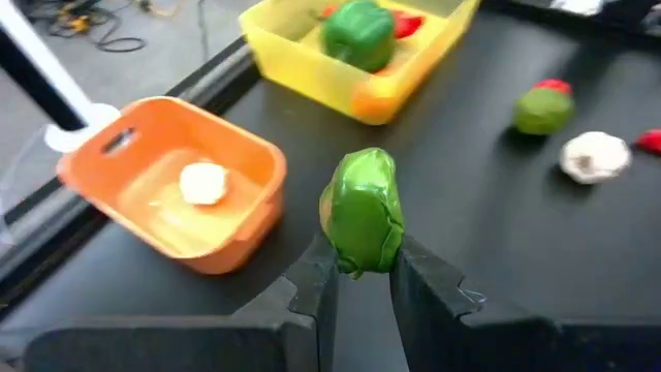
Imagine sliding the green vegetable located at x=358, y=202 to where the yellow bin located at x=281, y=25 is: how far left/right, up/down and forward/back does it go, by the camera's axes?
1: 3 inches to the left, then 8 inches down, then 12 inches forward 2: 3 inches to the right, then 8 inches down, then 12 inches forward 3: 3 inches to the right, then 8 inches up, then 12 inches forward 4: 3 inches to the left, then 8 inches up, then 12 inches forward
4
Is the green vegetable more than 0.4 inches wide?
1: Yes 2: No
1
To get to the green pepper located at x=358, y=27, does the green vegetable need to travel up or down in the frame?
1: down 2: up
2
